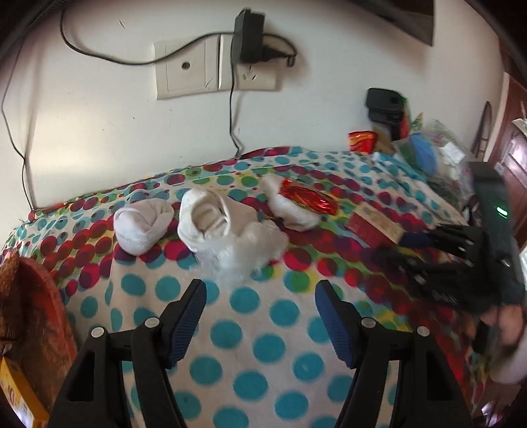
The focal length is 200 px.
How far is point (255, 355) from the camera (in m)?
0.130
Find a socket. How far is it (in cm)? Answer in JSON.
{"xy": [214, 69], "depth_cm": 19.9}
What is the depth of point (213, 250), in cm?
14.5
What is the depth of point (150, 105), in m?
0.206
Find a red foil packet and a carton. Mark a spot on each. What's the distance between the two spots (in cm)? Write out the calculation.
Red foil packet: pixel (308, 199), depth ≈ 19.4 cm
Carton: pixel (375, 227), depth ≈ 19.0 cm
Offset across the image ≈ 8.0 cm
Depth offset = 19.4 − 19.0 = 0.4 cm
Straight-line distance = √(offset across the image² + depth offset²) = √(8.0² + 0.4²) = 8.0 cm
